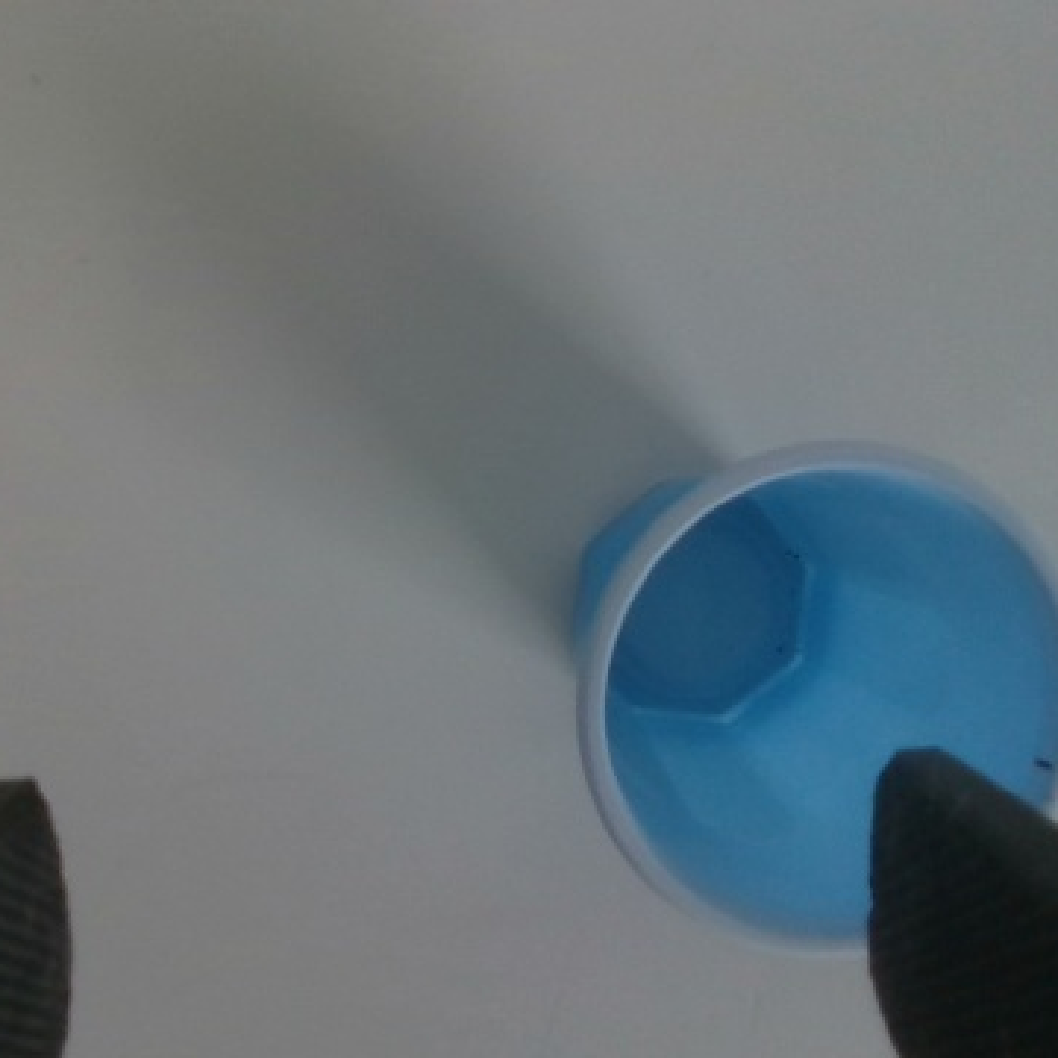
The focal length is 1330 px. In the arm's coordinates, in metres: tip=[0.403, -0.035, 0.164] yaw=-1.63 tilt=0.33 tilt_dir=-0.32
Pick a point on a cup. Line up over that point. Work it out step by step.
Cup: at (830, 686)
Spot straight below the gripper: (401, 637)
Offset right in the image ~ 0.075 m
Offset up in the image ~ -0.010 m
Image right, in the arm's axes = (cos(yaw), sin(yaw)) = (cos(-1.63), sin(-1.63)) = (-0.059, -0.998)
Image up, in the arm's axes = (-sin(yaw), cos(yaw)) = (0.998, -0.059)
Move = offset right * image right + offset up * image up = 0.075 * (-0.059, -0.998) + (-0.010) * (0.998, -0.059) = (-0.014, -0.074) m
Target = tip + move = (0.403, -0.035) + (-0.014, -0.074) = (0.389, -0.109) m
Distance to move = sqrt((-0.014)**2 + (-0.074)**2) = 0.075 m
Lined up to begin with (within 0.02 m)? 0.075 >= 0.02, so no
